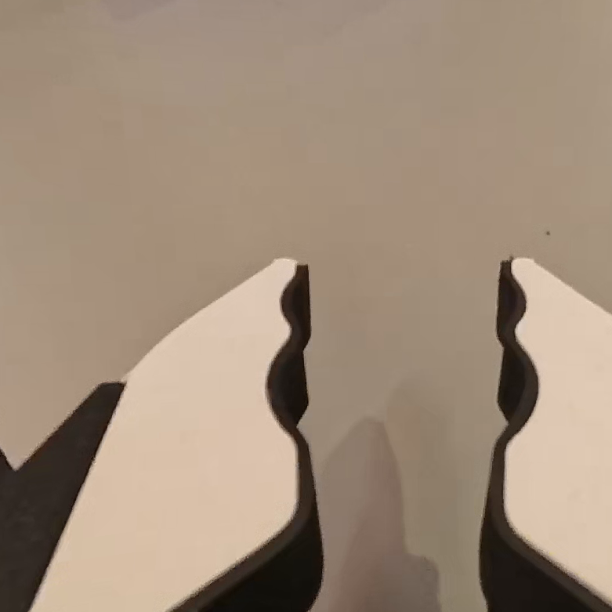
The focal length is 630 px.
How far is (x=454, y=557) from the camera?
0.170 m

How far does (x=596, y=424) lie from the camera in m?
0.079

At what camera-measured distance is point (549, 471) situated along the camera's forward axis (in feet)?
0.243

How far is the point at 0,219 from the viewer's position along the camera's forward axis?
0.251 metres

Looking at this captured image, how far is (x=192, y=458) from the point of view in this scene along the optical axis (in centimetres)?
8.3
